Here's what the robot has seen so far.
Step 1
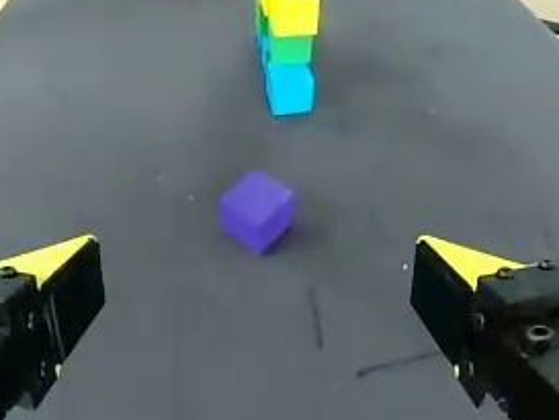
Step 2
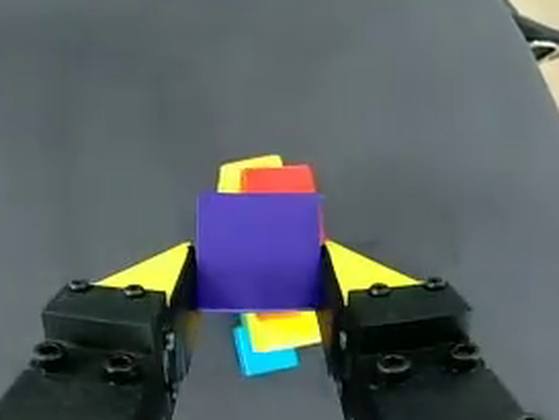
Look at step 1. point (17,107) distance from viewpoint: 0.317 metres
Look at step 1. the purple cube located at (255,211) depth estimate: 0.234 metres
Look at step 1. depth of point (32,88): 0.331 metres
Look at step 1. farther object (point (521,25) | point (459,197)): point (521,25)
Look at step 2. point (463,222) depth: 0.321 metres
